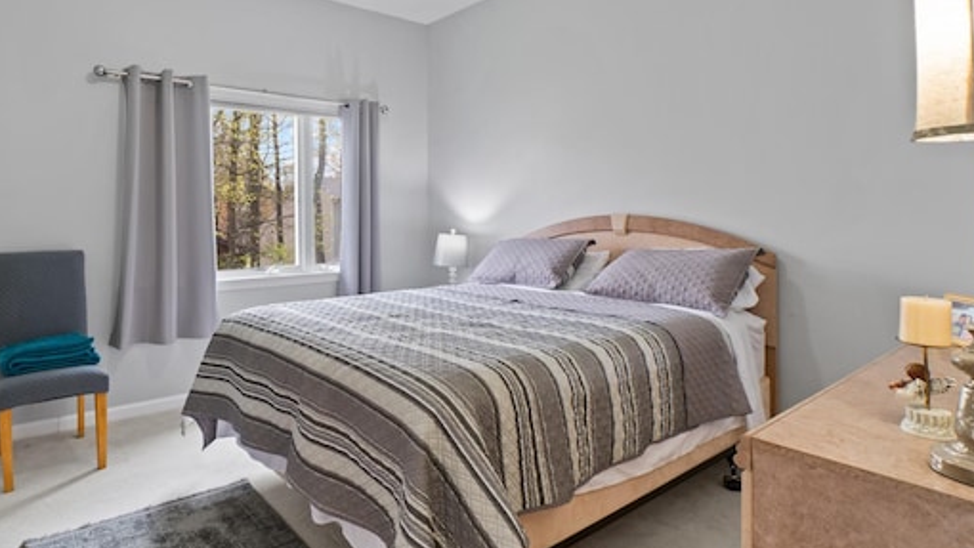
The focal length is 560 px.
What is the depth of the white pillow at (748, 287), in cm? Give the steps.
Endpoints: (758, 268), (736, 311)
Real size: about 22.5 cm
Apparent size = sqrt((758 - 736)^2 + (311 - 268)^2) = 48 px
Depth = focal length * real size / apparent size = 560 * 22.5 / 48 = 262.5 cm
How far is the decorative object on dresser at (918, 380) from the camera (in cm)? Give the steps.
Endpoints: (922, 295), (922, 437)
Real size: about 30.5 cm
Apparent size = 437 - 295 = 142 px
Depth = focal length * real size / apparent size = 560 * 30.5 / 142 = 120.3 cm
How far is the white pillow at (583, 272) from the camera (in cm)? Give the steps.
Endpoints: (561, 289), (609, 251)
Real size: about 35.7 cm
Apparent size = sqrt((609 - 561)^2 + (289 - 251)^2) = 61 px
Depth = focal length * real size / apparent size = 560 * 35.7 / 61 = 327.7 cm
